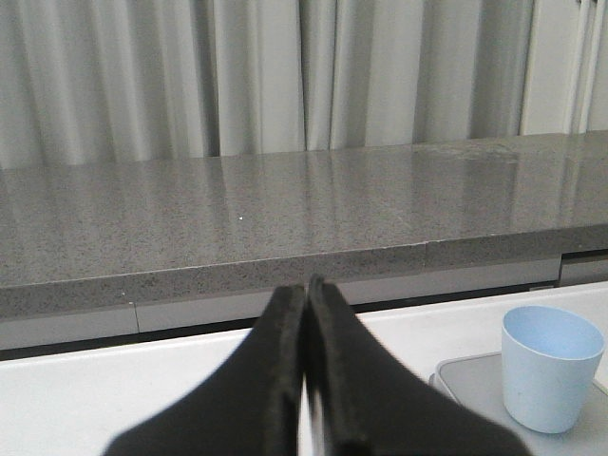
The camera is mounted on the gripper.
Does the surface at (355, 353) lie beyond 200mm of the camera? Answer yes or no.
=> No.
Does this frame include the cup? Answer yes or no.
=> Yes.
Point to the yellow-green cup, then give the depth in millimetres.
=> I don't see a yellow-green cup.
